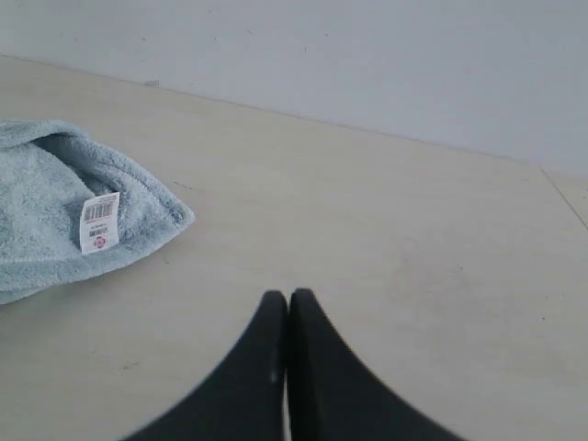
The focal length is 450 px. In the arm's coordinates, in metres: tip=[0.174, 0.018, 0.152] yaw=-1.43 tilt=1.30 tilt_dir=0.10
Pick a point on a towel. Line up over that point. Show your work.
Towel: at (55, 207)
Spot straight below the gripper: below the image
Offset right in the image ≈ -0.180 m
Offset up in the image ≈ 0.241 m
Image right, in the arm's axes = (cos(yaw), sin(yaw)) = (cos(-1.43), sin(-1.43)) = (0.140, -0.990)
Image up, in the arm's axes = (-sin(yaw), cos(yaw)) = (0.990, 0.140)
Move = offset right × image right + offset up × image up = -0.180 × (0.140, -0.990) + 0.241 × (0.990, 0.140) = (0.213, 0.212) m
Target = tip + move = (0.174, 0.018) + (0.213, 0.212) = (0.387, 0.230) m
Distance to move = √(0.213² + 0.212²) = 0.301 m
Lined up already (within 0.02 m)? 0.301 ≥ 0.02, so no
